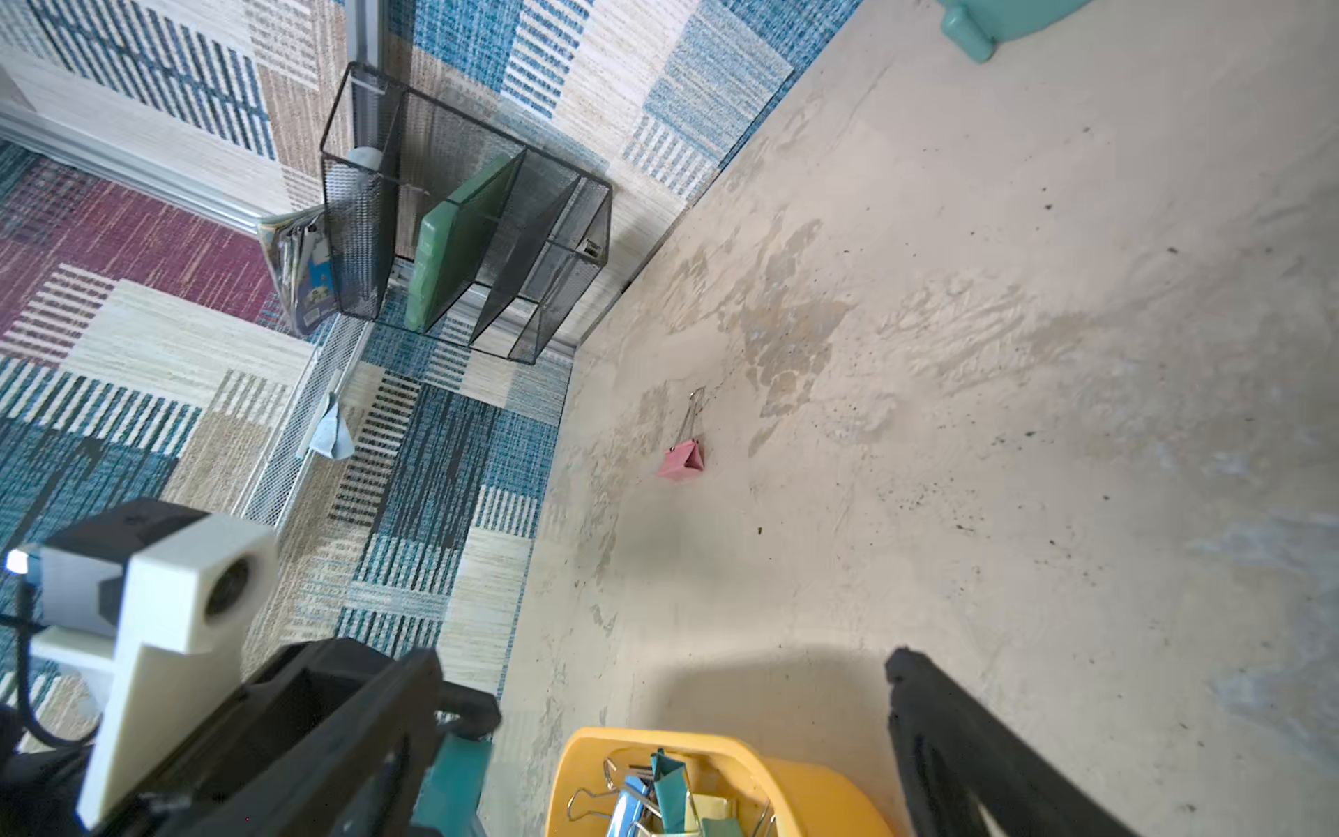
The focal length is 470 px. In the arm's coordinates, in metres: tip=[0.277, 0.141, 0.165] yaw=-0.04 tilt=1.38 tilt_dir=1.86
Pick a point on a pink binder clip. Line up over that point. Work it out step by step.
Pink binder clip: pixel (681, 466)
Where the gripper would land: (1065, 757)
Offset right in the image ≈ -0.193 m
Offset up in the image ≈ 0.219 m
Image right, in the arm's axes = (cos(yaw), sin(yaw)) = (cos(-0.04), sin(-0.04)) = (0.999, -0.040)
Image up, in the arm's axes = (-sin(yaw), cos(yaw)) = (0.040, 0.999)
Move = offset right × image right + offset up × image up = -0.193 × (0.999, -0.040) + 0.219 × (0.040, 0.999) = (-0.184, 0.227) m
New position = tip + move = (0.277, 0.141) + (-0.184, 0.227) = (0.093, 0.368) m
Length of the move = √((-0.184)² + 0.227²) = 0.292 m
Lined up before the move (within 0.02 m)? 0.292 ≥ 0.02, so no
